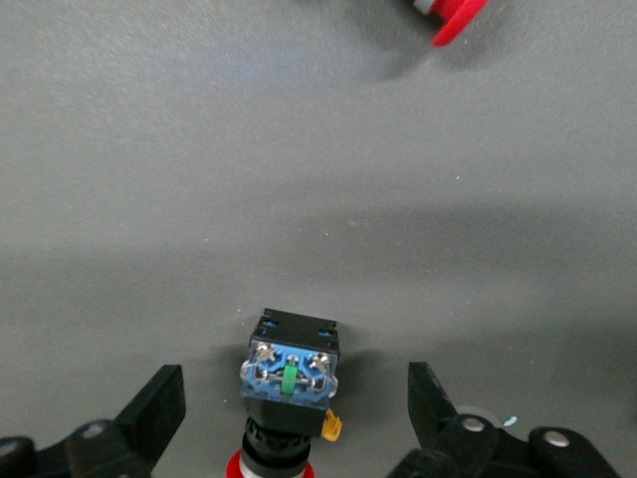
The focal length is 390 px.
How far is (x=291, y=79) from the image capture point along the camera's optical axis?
144 mm

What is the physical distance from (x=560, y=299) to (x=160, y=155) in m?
0.18

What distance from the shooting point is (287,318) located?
0.17 metres

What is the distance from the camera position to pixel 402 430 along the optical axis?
0.18 metres

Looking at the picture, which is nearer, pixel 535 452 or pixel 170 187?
pixel 535 452

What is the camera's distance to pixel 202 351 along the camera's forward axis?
0.17 meters

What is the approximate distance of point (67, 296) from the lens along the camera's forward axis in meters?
0.17

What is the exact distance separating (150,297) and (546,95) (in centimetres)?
18.0

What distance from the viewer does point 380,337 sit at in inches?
6.75

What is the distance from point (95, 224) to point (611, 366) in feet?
0.77

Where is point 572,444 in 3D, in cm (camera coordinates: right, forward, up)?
(6.1, 9.3, -4.9)

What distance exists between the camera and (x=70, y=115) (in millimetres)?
149

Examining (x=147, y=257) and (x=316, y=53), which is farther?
(x=147, y=257)

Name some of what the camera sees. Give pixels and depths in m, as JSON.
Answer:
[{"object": "red-capped button", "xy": [287, 382], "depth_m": 0.146}]

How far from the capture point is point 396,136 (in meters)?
0.15

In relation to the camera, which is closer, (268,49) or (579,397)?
(268,49)

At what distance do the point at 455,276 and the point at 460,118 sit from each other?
6.4cm

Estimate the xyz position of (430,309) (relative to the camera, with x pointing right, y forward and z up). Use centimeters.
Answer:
(4.7, 16.7, -2.9)
